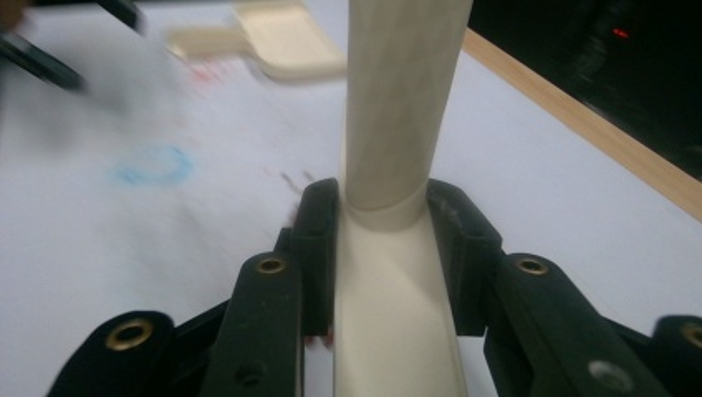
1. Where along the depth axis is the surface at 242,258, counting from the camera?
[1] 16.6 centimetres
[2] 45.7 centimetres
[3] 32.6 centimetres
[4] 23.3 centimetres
[4]
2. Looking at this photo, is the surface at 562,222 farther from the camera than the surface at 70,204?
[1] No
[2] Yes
[2]
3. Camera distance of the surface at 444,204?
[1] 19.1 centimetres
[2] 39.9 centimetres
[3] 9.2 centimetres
[3]
